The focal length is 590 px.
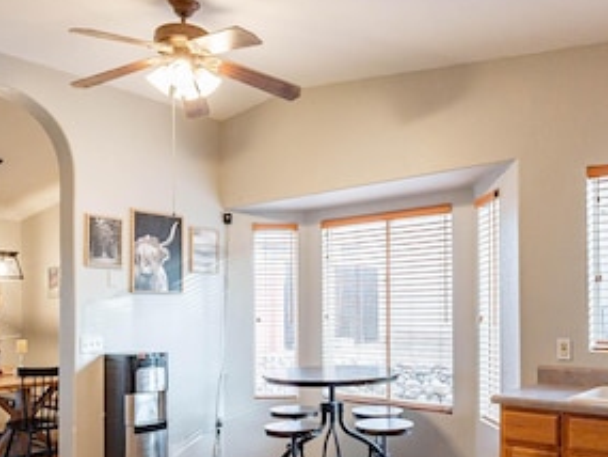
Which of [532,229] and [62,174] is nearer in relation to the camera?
[532,229]

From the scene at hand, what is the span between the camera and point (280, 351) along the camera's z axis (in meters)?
4.92

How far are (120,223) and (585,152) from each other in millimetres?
3075

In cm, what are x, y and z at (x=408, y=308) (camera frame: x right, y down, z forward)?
(79, 62, 433)

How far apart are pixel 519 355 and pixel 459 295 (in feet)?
2.99

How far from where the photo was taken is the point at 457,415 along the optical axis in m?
3.95

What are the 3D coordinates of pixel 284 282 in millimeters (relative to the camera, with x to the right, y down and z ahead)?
(-152, 490, 5015)

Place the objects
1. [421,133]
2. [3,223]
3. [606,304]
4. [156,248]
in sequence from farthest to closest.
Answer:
1. [3,223]
2. [156,248]
3. [421,133]
4. [606,304]

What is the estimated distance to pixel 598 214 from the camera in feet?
10.1

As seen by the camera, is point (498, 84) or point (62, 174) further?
point (62, 174)

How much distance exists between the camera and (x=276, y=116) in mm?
4665

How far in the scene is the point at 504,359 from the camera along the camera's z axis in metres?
3.45

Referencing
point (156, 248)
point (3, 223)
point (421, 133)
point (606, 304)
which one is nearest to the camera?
point (606, 304)

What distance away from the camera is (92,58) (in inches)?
155

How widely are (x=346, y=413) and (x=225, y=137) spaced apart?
247 centimetres

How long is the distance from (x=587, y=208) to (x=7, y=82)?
3.48 m

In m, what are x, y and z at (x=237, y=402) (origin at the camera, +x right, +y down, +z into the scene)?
(-0.55, 1.48, 4.82)

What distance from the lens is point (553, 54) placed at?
10.7 feet

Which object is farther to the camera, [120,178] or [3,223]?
[3,223]

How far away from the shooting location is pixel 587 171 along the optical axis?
10.1 ft

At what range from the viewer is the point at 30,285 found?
7159mm

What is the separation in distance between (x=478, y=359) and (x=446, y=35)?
206cm

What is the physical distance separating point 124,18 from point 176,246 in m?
1.84
